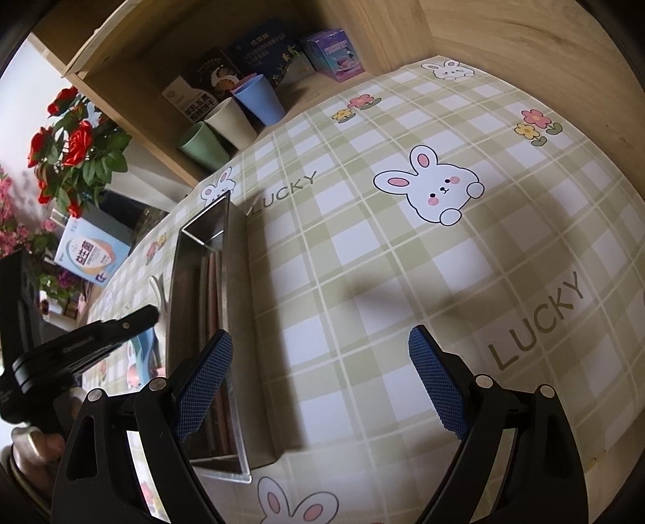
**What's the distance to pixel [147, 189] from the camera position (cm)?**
The picture puts pixel [147, 189] at a depth of 40.4 centimeters.

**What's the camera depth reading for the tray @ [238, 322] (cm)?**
As far as I can tell, the tray @ [238, 322] is 19.3 centimeters from the camera.

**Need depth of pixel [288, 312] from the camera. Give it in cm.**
From the lens, pixel [288, 312] is about 20.6 centimeters away.

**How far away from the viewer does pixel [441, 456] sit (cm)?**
Pixel [441, 456] is at a depth of 10.7 centimeters.

